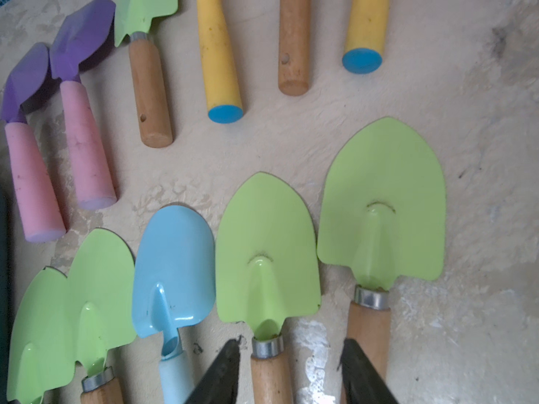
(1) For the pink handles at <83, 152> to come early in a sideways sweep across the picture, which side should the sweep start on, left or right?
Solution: Left
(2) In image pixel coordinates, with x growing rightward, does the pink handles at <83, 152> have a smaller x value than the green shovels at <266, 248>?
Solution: Yes
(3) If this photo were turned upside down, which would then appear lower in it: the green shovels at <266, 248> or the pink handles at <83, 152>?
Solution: The pink handles
